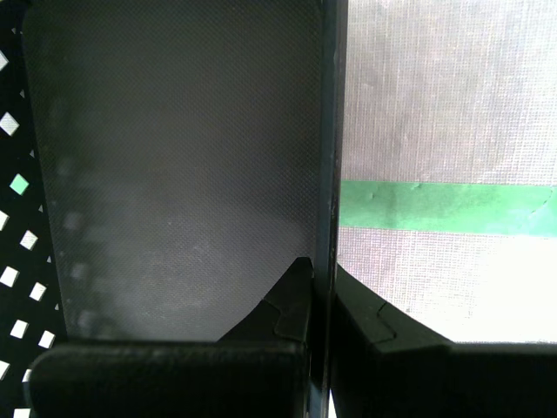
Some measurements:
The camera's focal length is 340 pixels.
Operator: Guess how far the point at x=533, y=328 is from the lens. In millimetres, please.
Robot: 133 millimetres
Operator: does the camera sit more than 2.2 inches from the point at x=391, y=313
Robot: Yep
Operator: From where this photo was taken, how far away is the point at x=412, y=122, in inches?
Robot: 5.0 inches
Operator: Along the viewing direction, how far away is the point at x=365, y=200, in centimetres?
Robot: 13.7 centimetres
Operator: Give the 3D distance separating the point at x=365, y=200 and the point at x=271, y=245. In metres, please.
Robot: 0.043 metres
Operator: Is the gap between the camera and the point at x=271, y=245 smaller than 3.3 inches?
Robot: Nope
